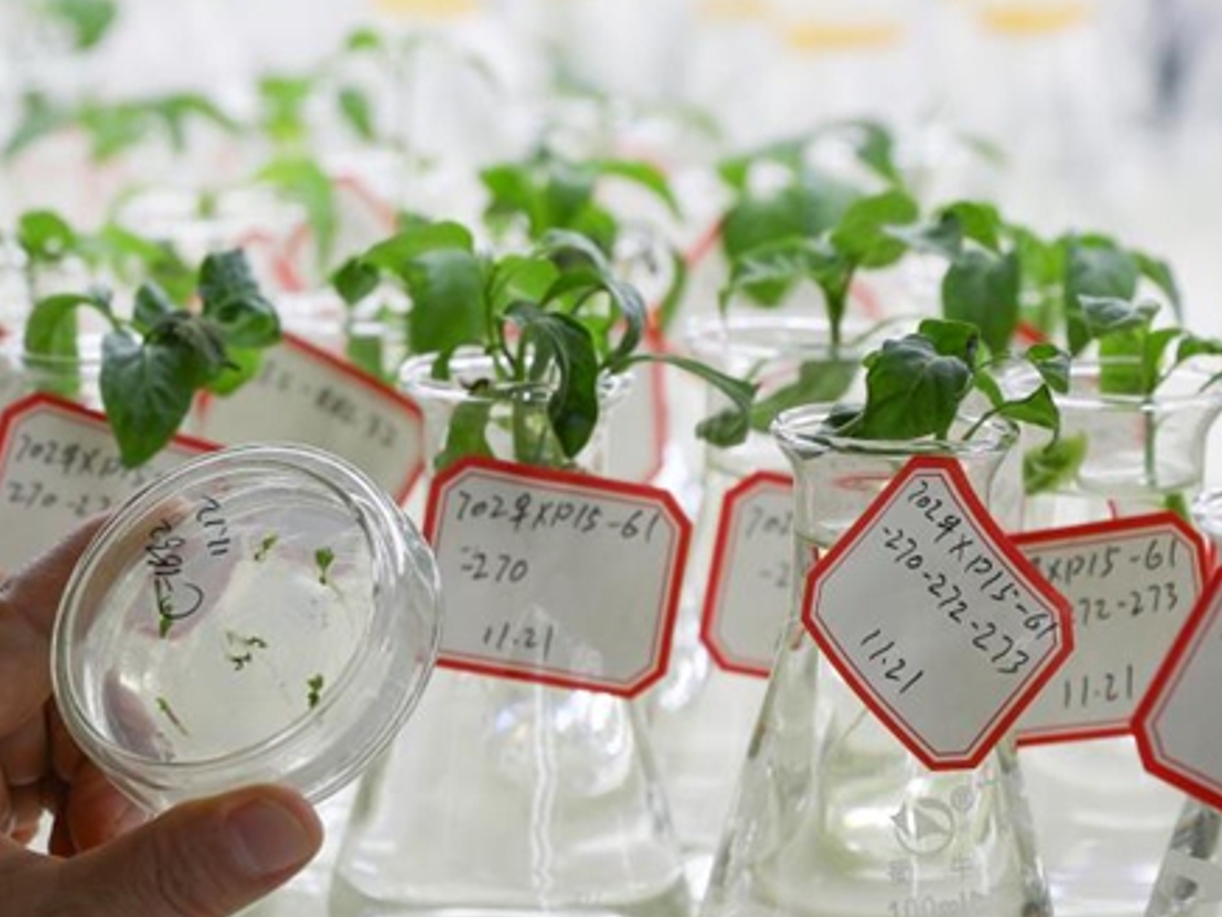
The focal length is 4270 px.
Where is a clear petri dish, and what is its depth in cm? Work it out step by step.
Location: (248, 629)
Edges: (65, 724), (421, 537)
Span in pixels = √((421 - 65)² + (724 - 537)²) = 402 px
Real span ≈ 7.5 cm
Distance from the camera = focal length · real span / span in pixels = 4270 · 7.5 / 402 = 79.7 cm
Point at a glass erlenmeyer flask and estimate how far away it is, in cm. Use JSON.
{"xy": [870, 851], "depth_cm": 83.2}
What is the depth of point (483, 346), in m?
0.91
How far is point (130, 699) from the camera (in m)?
0.80
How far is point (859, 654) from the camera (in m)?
0.82
